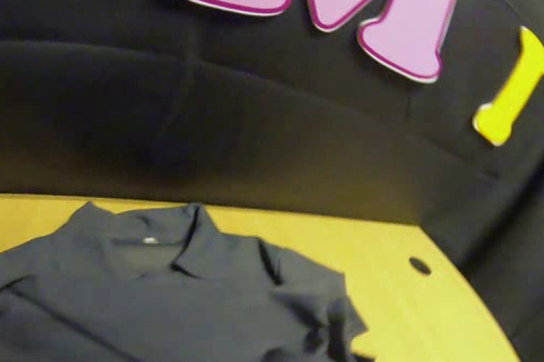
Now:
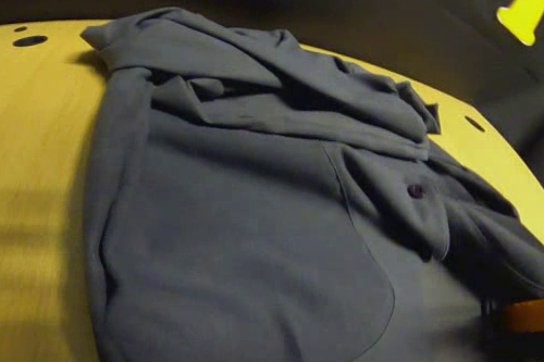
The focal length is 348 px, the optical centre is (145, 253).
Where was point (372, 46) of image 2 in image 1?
[310, 197]
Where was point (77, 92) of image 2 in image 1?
out of view
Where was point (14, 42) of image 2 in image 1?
out of view
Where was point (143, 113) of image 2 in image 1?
out of view
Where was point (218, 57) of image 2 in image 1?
out of view
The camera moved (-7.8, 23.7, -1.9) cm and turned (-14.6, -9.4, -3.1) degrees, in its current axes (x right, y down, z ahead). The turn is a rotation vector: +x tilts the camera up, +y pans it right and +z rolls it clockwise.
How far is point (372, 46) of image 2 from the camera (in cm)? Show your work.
Same point in image 1: (310, 197)
Lens distortion: too large to triangulate
Estimated depth: about 43.1 cm
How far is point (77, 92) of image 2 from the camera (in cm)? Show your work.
Same point in image 1: out of view, so can't triangulate
Estimated depth: about 31.4 cm
